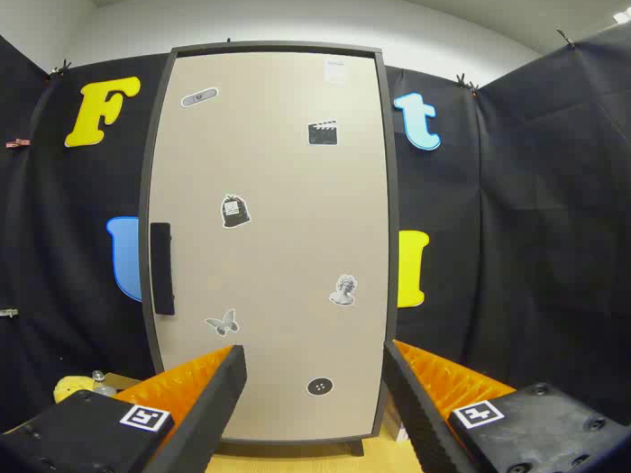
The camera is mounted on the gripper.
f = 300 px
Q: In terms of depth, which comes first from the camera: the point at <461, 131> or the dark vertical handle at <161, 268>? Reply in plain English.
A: The point at <461, 131> and the dark vertical handle at <161, 268> differ in depth, and the closer of them is the dark vertical handle at <161, 268>.
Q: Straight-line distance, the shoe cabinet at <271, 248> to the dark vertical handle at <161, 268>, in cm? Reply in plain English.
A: Going straight from the shoe cabinet at <271, 248> to the dark vertical handle at <161, 268> covers 15.5cm.
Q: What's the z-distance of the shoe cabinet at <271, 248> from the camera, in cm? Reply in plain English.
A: The z-distance from the camera to the shoe cabinet at <271, 248> is 39.2cm.
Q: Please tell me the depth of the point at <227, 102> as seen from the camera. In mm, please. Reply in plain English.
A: From the viewpoint of this photo, the point at <227, 102> is 379mm away.
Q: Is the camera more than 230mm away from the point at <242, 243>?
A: yes
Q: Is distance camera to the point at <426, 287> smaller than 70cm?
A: no
